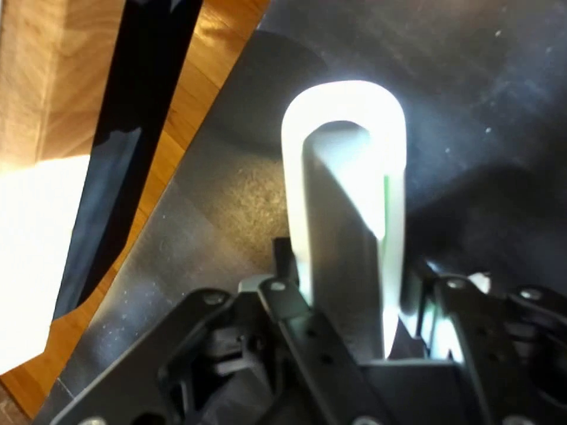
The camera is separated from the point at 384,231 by 15 centimeters.
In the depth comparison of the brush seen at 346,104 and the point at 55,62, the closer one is the brush seen at 346,104.
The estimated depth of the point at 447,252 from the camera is 17 centimeters.
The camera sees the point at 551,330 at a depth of 11 centimeters.
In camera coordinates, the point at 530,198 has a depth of 15 centimeters.
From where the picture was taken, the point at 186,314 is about 11 centimeters away.
